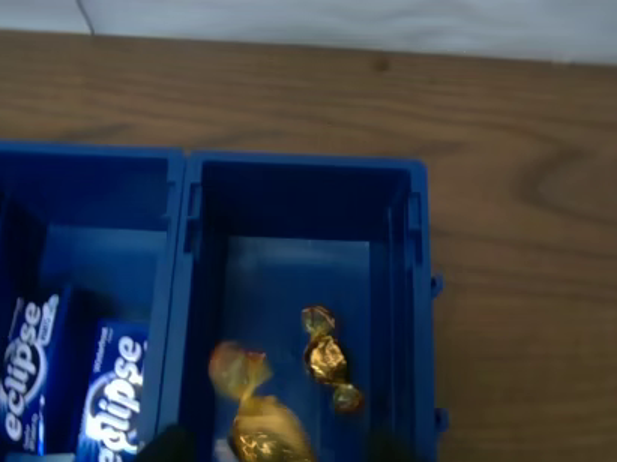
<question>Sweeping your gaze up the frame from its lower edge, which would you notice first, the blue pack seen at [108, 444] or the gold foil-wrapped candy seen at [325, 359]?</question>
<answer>The blue pack.</answer>
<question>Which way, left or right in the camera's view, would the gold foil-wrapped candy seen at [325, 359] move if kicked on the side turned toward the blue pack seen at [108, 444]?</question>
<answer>Right.</answer>
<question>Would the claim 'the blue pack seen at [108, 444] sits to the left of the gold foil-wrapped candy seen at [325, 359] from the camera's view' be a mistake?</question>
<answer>No.</answer>
